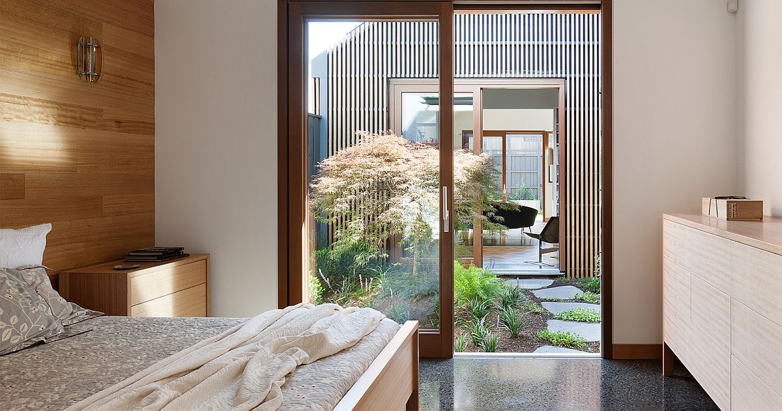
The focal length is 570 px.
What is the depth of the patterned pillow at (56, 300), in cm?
242.4
